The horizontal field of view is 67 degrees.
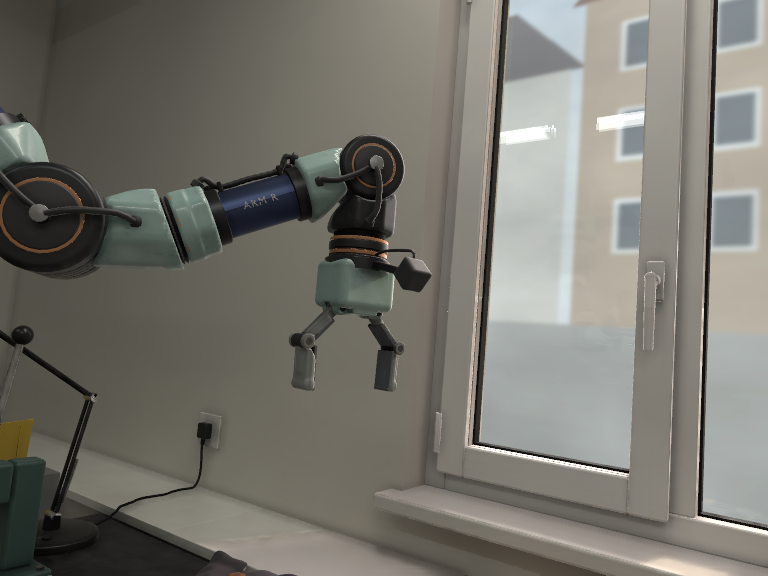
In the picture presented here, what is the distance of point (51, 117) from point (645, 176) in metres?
2.224

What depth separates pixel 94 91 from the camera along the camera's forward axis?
6.957ft

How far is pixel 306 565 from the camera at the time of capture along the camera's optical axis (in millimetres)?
1053

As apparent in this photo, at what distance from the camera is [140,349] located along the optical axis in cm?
175.1

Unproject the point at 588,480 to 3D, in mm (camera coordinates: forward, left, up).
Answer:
(1031, -362, -341)

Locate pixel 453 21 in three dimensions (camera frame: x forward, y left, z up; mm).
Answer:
(1325, -158, 606)

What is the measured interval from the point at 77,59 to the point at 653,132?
6.962ft

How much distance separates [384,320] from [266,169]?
56.5 cm

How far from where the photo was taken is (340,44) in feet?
4.702

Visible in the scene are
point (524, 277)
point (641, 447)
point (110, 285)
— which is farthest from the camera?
point (524, 277)

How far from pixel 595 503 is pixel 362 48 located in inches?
43.36

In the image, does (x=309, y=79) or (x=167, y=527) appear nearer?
(x=167, y=527)

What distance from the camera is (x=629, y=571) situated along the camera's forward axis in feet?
2.838

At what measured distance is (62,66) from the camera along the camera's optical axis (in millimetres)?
2296

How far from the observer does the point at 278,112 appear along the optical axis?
1.532m

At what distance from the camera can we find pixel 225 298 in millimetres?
1558

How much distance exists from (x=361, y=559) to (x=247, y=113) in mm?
1162

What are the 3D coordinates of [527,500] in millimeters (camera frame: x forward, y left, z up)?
(1111, -273, -405)

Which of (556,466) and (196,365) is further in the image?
(196,365)

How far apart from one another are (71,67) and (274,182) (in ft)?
6.984

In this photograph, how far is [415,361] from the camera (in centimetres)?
121.2

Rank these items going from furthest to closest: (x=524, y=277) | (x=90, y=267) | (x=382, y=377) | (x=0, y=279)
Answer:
1. (x=524, y=277)
2. (x=0, y=279)
3. (x=382, y=377)
4. (x=90, y=267)

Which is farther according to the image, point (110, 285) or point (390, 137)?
point (110, 285)
